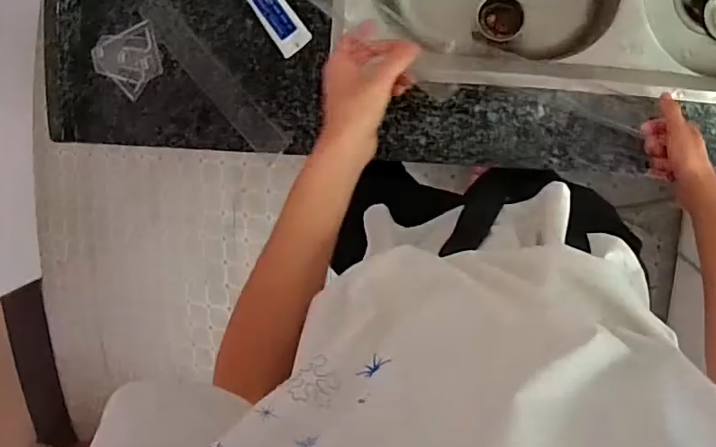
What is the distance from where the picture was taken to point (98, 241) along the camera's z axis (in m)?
1.763

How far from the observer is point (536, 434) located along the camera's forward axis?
0.274 m

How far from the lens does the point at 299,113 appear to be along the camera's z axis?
0.723 m

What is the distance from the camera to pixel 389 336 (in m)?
0.386

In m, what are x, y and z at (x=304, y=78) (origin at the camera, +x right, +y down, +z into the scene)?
(-0.074, -0.187, 0.713)

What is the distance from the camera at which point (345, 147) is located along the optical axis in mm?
514

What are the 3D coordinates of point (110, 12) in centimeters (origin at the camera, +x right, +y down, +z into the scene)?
(-40.3, -30.4, 75.8)

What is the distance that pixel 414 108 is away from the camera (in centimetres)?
69.7

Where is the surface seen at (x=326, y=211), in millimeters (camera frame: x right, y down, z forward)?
(-28, -11, 506)

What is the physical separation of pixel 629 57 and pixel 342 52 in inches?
15.00

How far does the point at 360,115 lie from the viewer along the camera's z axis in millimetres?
514

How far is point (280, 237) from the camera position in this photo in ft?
1.632

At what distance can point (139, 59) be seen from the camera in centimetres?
75.3
